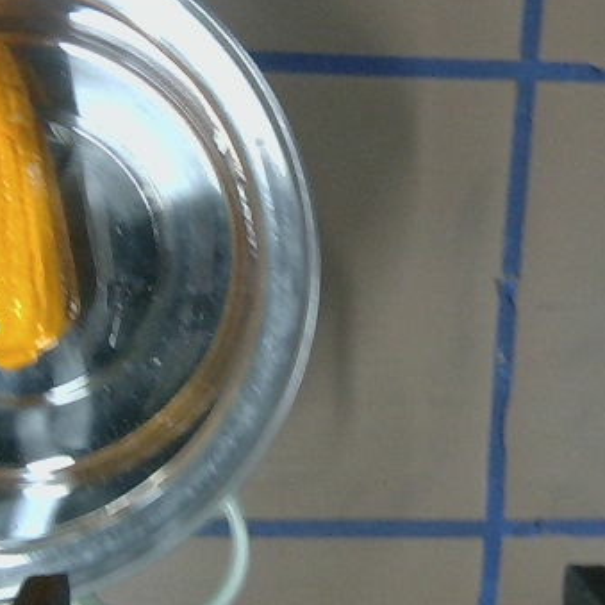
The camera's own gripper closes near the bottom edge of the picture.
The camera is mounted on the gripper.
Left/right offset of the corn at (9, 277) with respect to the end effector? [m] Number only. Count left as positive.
0.104

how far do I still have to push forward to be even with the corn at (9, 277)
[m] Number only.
0.158

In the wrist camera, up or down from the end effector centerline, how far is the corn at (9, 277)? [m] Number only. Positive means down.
-0.049

